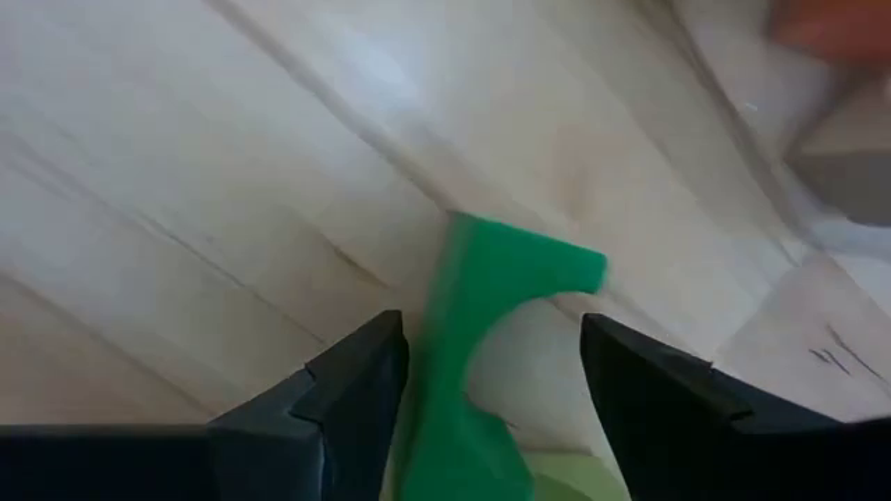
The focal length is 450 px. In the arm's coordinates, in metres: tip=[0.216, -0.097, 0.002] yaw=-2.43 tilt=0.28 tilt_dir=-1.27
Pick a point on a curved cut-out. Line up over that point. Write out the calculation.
Curved cut-out: at (508, 266)
Spot straight below the gripper: (490, 319)
Gap right in the image: about -0.003 m
Gap up in the image: about 0.018 m
Image right, in the arm's axes = (cos(yaw), sin(yaw)) = (cos(-2.43), sin(-2.43)) = (-0.757, -0.653)
Image up, in the arm's axes = (-sin(yaw), cos(yaw)) = (0.653, -0.757)
Move = gap right * image right + gap up * image up = -0.003 * (-0.757, -0.653) + 0.018 * (0.653, -0.757) = (0.014, -0.012) m
Target = tip + move = (0.216, -0.097) + (0.014, -0.012) = (0.230, -0.109) m
Distance to move = sqrt(0.014^2 + (-0.012)^2) = 0.018 m
Lined up to begin with (within 0.02 m)? 0.018 < 0.02, so yes
